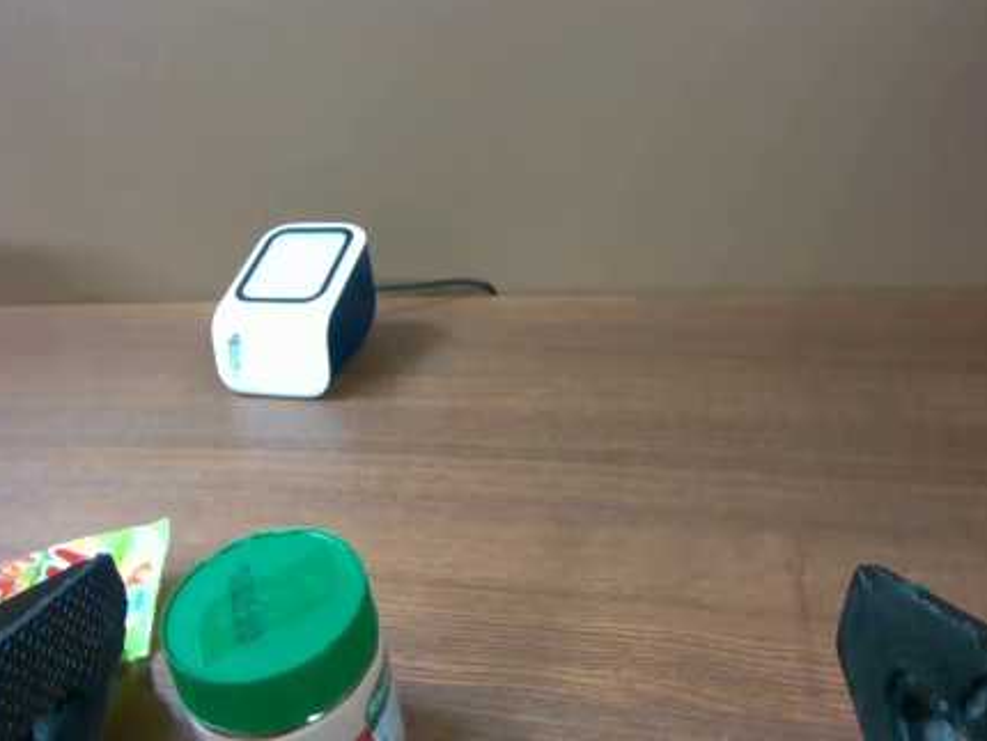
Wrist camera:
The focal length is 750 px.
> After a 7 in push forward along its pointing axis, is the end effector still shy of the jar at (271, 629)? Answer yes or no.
no
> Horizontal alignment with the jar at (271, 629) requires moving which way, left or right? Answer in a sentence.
From the hand's current position, the jar at (271, 629) is to the left.
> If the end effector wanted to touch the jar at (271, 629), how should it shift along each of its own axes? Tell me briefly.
Go 2.5 in left, 4.1 in down and 3.6 in forward.
